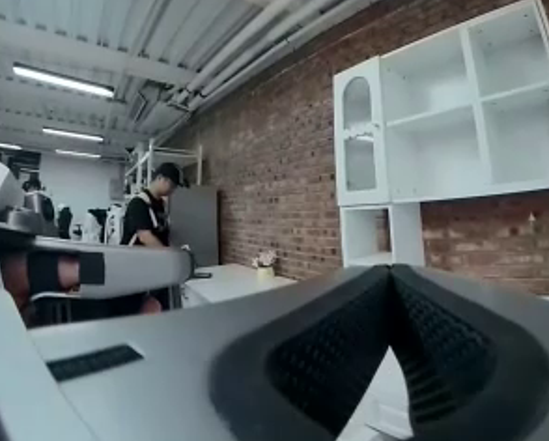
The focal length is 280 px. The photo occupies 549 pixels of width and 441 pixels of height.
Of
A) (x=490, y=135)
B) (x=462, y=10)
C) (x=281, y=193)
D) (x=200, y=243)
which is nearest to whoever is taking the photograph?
(x=490, y=135)

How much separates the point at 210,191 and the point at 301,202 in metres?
1.38

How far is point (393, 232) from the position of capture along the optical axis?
1.05 m

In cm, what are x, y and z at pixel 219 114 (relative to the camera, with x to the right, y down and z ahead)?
(-68.0, -115.5, 326.3)

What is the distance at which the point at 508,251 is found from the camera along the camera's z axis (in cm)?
90.0

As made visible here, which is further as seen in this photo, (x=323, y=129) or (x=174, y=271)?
(x=323, y=129)

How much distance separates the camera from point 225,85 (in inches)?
108.10

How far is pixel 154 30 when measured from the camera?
246.5 cm

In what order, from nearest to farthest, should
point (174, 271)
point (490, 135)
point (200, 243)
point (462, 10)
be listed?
point (174, 271), point (490, 135), point (462, 10), point (200, 243)

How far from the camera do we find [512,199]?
0.86 meters

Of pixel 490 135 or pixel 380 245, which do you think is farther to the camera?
pixel 380 245

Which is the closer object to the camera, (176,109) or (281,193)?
(281,193)

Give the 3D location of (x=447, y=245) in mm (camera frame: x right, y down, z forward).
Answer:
(746, 154, 1138)

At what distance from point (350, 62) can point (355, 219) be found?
1.00 m

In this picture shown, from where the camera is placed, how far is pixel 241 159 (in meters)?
2.78

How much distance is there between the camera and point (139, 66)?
297.8 centimetres

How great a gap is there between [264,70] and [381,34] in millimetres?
1364

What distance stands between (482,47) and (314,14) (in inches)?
48.63

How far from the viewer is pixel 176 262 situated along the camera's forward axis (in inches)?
8.17

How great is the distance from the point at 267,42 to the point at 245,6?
0.47 m

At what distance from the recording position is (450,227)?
1112 millimetres

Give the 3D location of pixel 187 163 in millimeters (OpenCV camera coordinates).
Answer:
(-1162, -699, 3926)

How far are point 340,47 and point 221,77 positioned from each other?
138.5 cm
